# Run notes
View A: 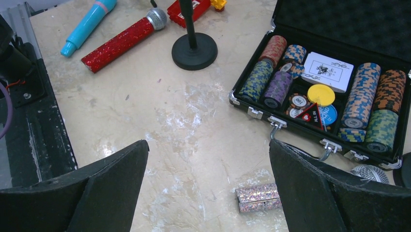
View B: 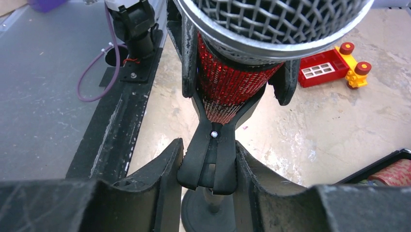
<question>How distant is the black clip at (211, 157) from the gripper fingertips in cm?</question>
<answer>3.2 cm</answer>
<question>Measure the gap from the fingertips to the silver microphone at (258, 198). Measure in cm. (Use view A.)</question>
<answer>20.7 cm</answer>
